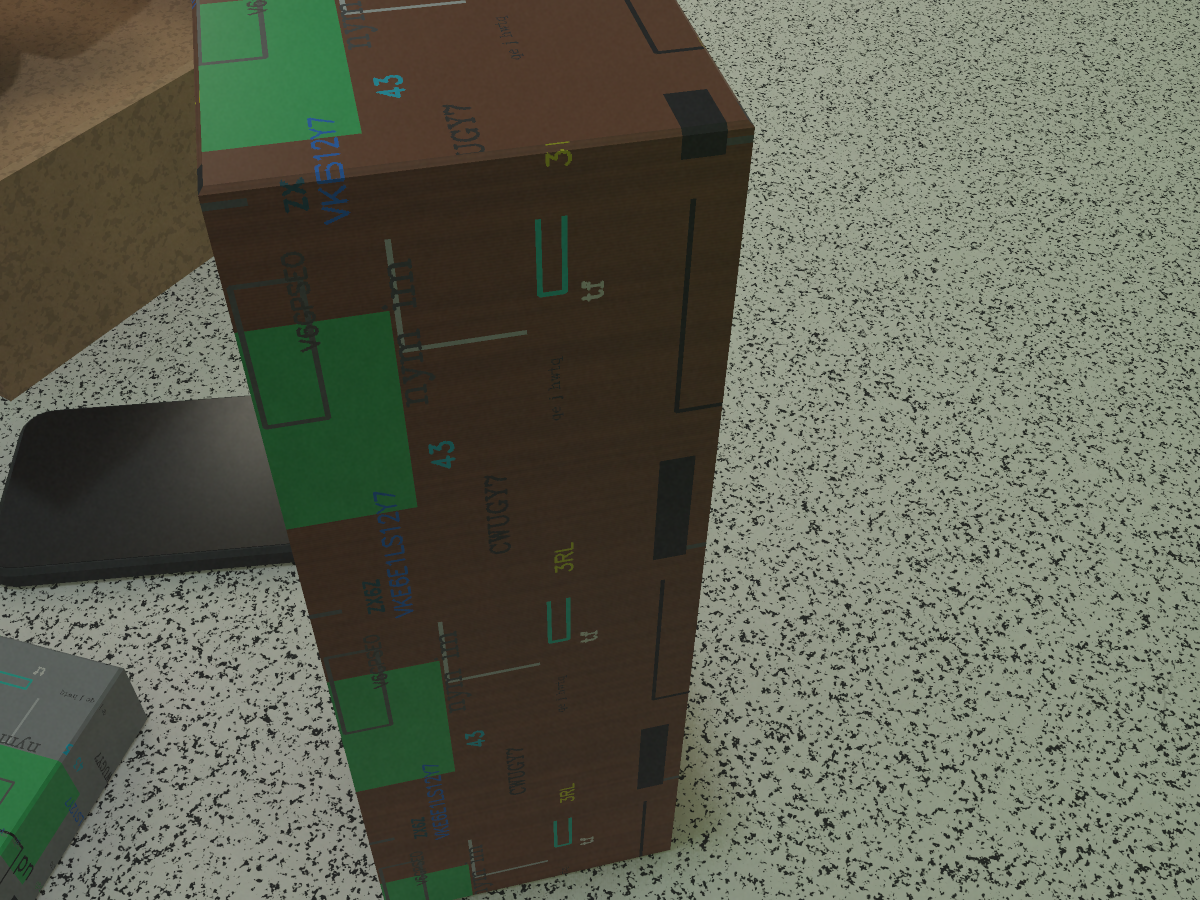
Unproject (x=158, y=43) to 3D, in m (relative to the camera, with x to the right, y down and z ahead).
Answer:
(-0.215, -0.198, 0.596)

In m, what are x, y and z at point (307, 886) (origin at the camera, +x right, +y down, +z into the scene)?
(-0.073, 0.109, 0.306)

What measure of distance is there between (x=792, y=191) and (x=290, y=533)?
37.0 cm

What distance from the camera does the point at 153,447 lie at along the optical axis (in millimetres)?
399

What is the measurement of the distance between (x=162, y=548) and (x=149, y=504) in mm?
20

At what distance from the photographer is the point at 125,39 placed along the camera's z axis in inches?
23.55

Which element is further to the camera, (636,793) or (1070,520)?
(1070,520)

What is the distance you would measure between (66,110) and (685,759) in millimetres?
418

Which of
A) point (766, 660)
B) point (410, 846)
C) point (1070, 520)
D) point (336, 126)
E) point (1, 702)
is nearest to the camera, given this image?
point (336, 126)

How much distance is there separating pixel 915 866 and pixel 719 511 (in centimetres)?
12.6

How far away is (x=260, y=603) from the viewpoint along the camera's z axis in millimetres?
366

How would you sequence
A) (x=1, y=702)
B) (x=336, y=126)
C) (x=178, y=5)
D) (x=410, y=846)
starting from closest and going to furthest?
1. (x=336, y=126)
2. (x=410, y=846)
3. (x=1, y=702)
4. (x=178, y=5)

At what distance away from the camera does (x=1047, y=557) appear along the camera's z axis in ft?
1.254

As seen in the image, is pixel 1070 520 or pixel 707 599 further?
pixel 1070 520

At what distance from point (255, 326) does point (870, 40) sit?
518 mm

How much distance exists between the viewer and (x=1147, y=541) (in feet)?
1.271

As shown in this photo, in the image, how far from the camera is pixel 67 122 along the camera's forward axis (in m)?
0.545

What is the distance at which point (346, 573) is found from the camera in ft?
0.677

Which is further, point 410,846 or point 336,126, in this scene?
point 410,846

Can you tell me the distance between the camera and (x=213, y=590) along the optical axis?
36.9cm

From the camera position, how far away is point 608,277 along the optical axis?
0.175 metres

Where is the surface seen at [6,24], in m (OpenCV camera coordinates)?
(-0.294, -0.211, 0.607)

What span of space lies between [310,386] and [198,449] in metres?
0.240
